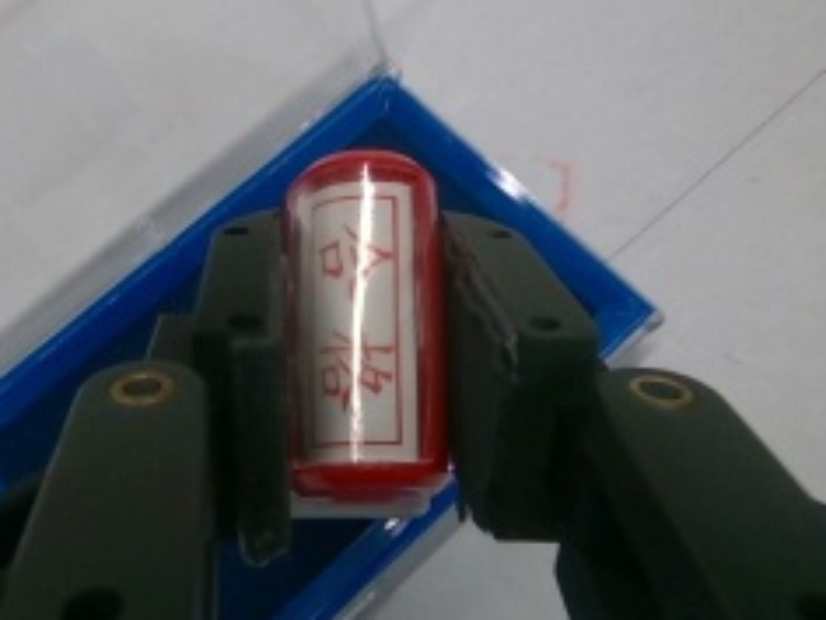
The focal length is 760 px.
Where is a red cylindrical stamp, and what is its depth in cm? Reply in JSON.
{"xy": [362, 201], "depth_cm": 10.5}
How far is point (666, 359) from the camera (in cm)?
17.0
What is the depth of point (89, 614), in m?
0.055
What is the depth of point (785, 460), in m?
0.162
